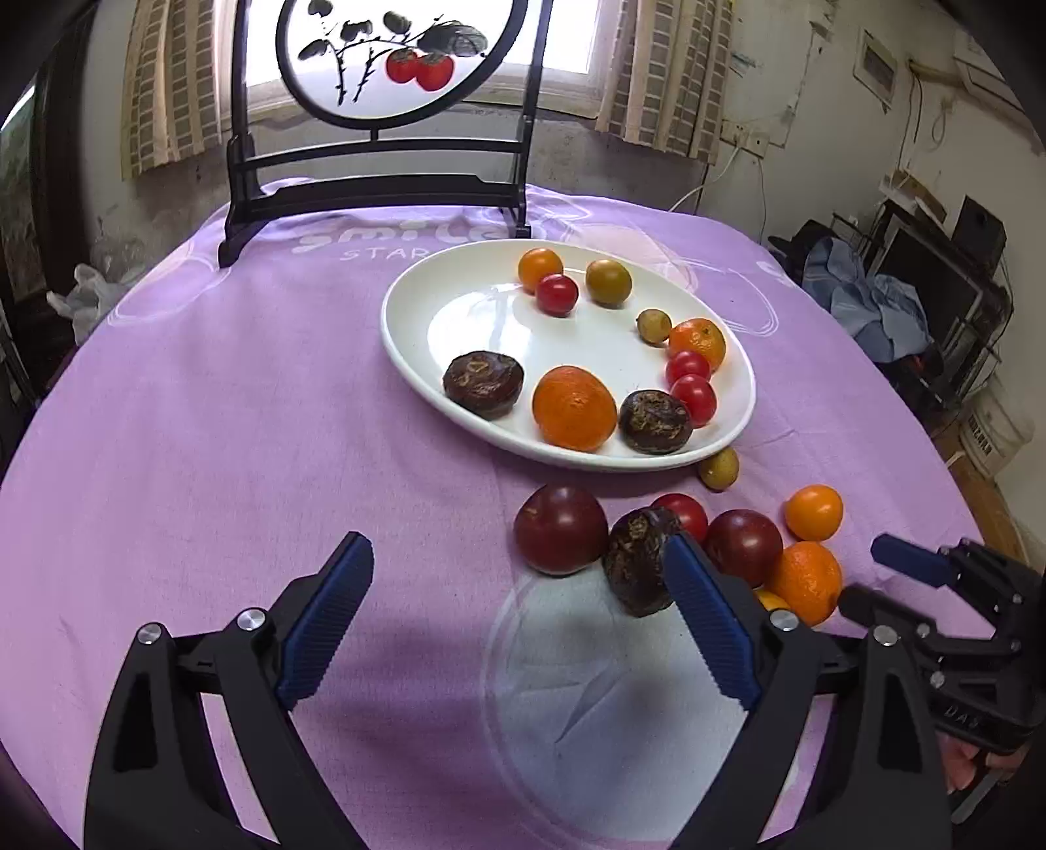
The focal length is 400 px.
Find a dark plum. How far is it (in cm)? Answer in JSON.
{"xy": [560, 529], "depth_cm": 15.3}
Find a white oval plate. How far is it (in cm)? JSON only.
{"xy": [418, 327], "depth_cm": 25.7}
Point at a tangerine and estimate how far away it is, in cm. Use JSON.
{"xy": [804, 582], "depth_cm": 14.1}
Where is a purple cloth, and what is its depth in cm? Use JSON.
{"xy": [229, 425], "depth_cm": 19.4}
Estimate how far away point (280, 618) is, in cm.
7.0
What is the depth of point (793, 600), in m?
0.141
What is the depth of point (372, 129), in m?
0.330
